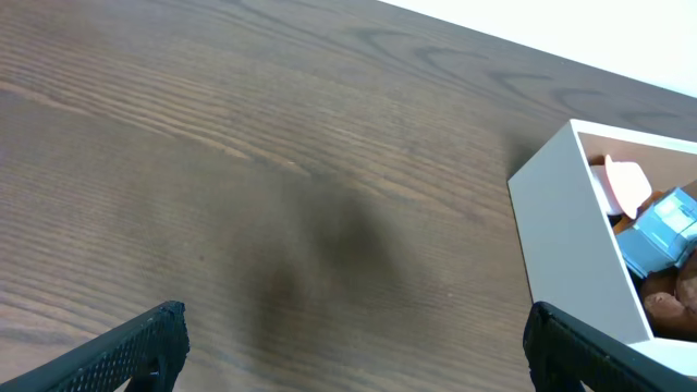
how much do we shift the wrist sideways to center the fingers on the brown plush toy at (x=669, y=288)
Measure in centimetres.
Close to 27.2cm right.

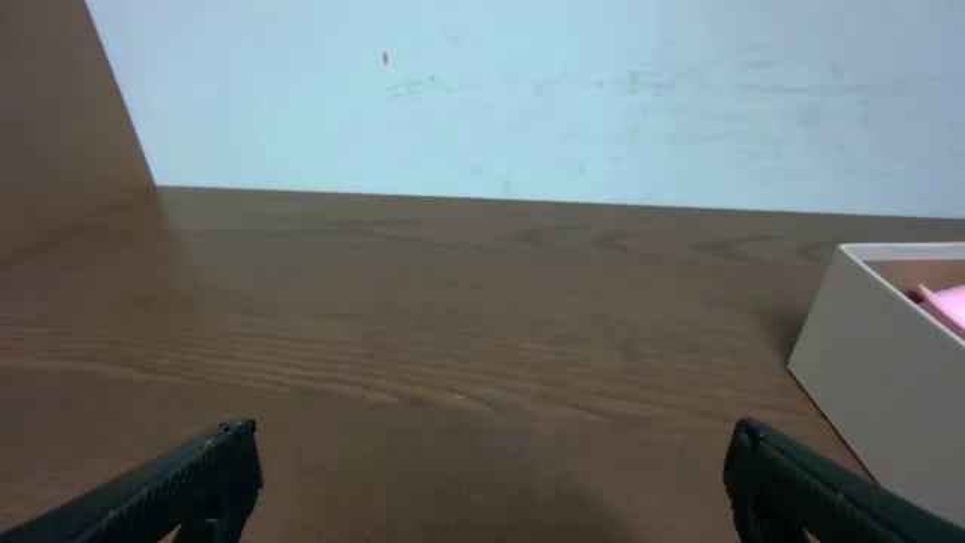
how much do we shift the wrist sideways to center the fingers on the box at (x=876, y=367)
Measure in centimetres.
Close to 22.1cm right.

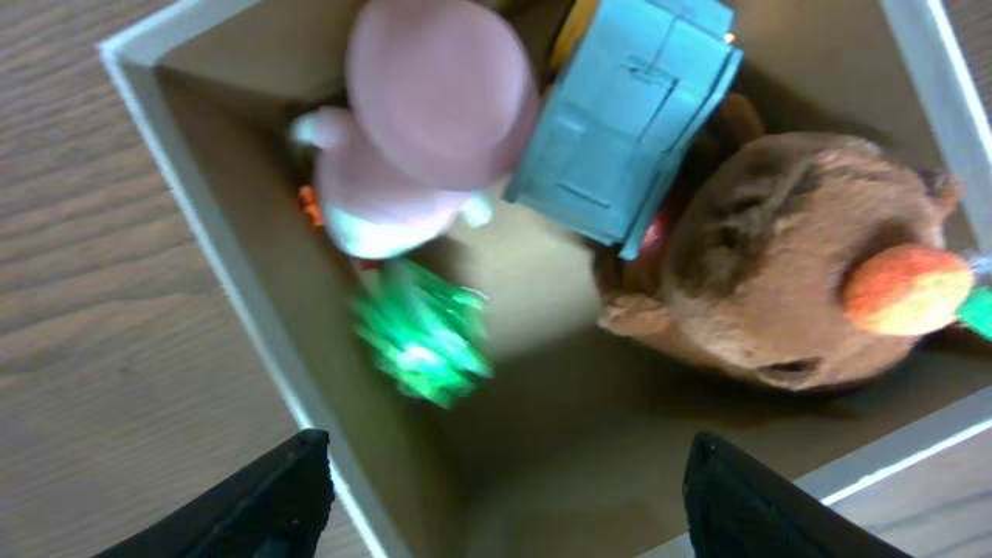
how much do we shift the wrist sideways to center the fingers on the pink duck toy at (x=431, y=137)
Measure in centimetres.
Close to 1.9cm left.

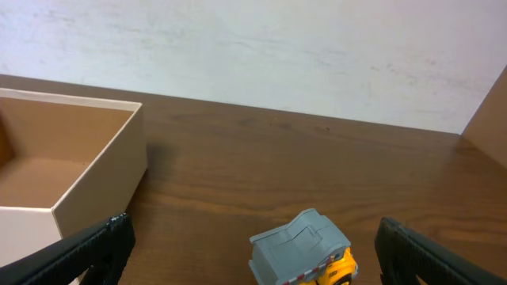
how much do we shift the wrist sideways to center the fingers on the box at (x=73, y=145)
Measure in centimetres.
Close to 24.8cm left.

